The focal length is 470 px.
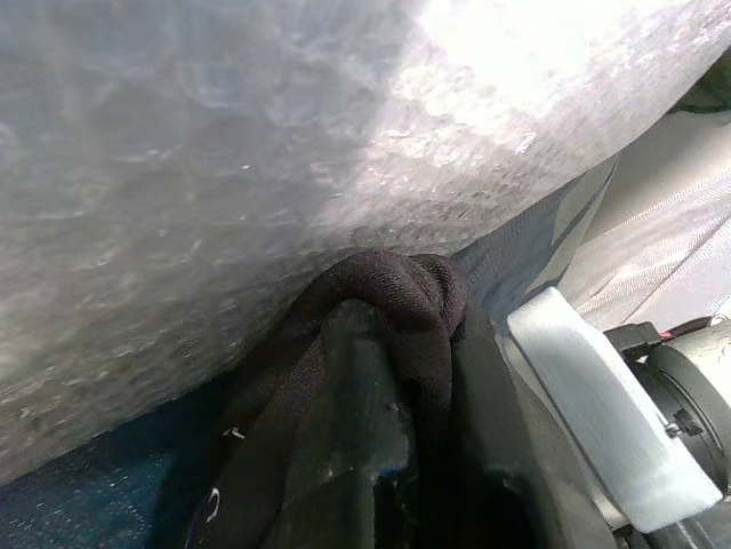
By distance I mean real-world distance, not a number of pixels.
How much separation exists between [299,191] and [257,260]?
0.016 meters

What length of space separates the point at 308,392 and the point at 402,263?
2.7cm

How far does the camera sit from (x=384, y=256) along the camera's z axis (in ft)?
0.263

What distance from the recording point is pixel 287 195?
0.068m

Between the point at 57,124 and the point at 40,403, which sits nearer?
the point at 57,124

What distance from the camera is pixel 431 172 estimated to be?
3.40 inches

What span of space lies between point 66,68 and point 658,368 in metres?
0.142

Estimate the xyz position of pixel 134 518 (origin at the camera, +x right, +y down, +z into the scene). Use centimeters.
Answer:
(-6.3, 6.5, 12.3)

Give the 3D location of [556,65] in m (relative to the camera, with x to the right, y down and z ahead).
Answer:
(0.033, -0.037, 0.083)

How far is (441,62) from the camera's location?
0.065 m

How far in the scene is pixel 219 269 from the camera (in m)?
0.072

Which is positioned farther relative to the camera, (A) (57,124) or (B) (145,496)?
(B) (145,496)

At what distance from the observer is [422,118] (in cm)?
7.2

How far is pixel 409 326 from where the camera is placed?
2.83 inches

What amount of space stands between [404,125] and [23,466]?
10.2cm

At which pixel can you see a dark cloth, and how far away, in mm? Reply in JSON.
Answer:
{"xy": [395, 293], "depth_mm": 75}

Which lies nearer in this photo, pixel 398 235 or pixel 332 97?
pixel 332 97

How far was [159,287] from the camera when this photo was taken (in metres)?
0.067
